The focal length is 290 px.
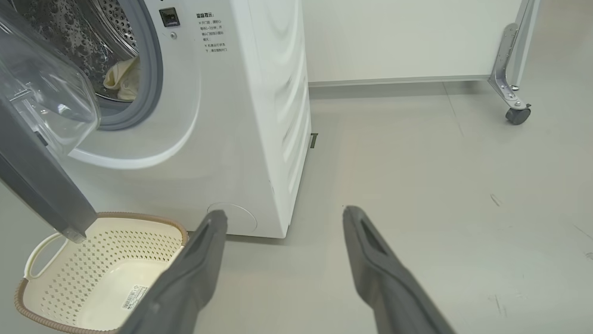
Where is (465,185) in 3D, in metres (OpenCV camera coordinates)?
(0.411, 0.045, 0.729)

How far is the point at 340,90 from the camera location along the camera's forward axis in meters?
1.169

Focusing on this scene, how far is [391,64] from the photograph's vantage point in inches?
40.15

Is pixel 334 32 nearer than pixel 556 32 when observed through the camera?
Yes

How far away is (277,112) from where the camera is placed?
0.514 m

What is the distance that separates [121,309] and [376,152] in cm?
73.3

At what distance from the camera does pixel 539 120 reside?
0.885 metres

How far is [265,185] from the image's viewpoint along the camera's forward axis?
0.525 m

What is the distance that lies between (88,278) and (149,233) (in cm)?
17.2

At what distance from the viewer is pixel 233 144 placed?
1.552 feet

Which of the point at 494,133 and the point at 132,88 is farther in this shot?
the point at 494,133

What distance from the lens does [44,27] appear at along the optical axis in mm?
562

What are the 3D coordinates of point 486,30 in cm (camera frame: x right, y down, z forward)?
(57.8, -41.8, 92.3)

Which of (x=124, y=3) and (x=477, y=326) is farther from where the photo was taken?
(x=477, y=326)

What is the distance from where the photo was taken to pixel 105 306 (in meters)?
0.582

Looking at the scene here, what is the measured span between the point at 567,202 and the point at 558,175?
0.092 metres

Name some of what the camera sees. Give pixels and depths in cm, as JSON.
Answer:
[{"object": "white washing machine", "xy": [255, 114], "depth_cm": 42.8}, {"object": "castor", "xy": [517, 116], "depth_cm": 88.3}, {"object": "cream clothes", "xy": [122, 77], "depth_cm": 55.8}]

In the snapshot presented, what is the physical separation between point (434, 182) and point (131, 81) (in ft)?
2.369
